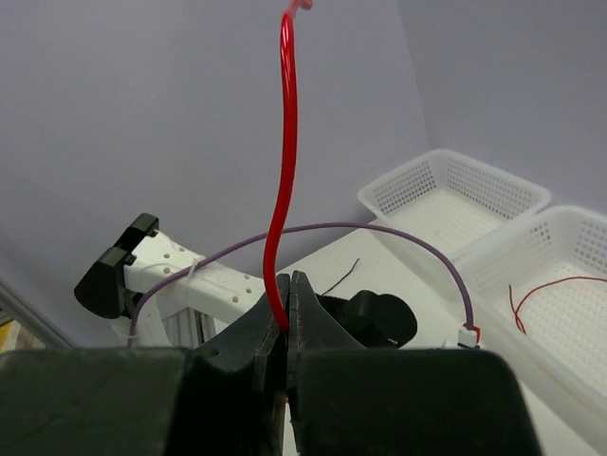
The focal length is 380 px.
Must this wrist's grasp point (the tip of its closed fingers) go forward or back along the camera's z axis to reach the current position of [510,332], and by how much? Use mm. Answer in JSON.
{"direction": "forward", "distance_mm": 353}

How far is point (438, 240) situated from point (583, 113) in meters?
0.363

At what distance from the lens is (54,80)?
2.182 ft

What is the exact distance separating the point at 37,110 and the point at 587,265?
101.5 cm

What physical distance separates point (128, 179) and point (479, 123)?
2.431 feet

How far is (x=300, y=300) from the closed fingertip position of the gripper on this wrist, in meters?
0.042

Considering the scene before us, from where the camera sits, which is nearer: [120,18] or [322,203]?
[120,18]

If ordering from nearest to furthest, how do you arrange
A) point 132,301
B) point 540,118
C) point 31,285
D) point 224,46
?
point 132,301 < point 540,118 < point 224,46 < point 31,285

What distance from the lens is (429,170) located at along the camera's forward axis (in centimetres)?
95.5

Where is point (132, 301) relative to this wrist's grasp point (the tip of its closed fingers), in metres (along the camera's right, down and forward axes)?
(-0.212, 0.070, 0.319)

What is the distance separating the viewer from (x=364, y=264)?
868 millimetres

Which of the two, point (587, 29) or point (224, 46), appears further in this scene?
point (224, 46)

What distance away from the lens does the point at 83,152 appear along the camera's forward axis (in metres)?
0.736

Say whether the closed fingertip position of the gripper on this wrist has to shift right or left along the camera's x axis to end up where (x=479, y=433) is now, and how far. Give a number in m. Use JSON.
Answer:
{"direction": "right", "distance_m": 0.019}

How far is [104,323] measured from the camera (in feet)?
3.003

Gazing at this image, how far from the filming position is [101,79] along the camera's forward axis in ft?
2.262

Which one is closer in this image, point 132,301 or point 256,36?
point 132,301

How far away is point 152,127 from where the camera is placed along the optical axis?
75.8 centimetres

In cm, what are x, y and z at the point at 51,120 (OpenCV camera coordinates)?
(-47.4, -20.6, 69.3)

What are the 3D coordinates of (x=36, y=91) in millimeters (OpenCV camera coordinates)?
(-482, -249, 664)

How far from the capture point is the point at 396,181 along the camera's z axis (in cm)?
94.2

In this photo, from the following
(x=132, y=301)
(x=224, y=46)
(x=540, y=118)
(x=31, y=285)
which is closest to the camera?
(x=132, y=301)

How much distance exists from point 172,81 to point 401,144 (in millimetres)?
565

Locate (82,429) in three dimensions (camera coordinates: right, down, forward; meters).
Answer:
(-0.018, 0.016, 0.030)

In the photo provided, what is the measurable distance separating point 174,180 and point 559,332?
77.2cm

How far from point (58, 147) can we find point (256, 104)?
15.70 inches

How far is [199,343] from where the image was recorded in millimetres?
862
